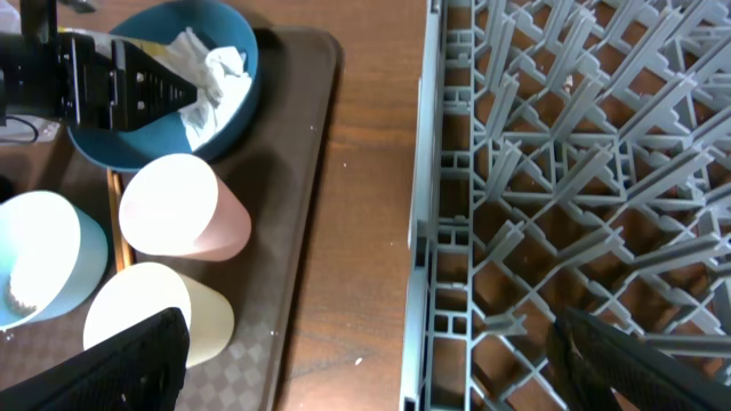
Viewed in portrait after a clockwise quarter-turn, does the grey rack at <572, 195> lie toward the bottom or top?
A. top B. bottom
B
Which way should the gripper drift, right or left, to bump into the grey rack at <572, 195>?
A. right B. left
A
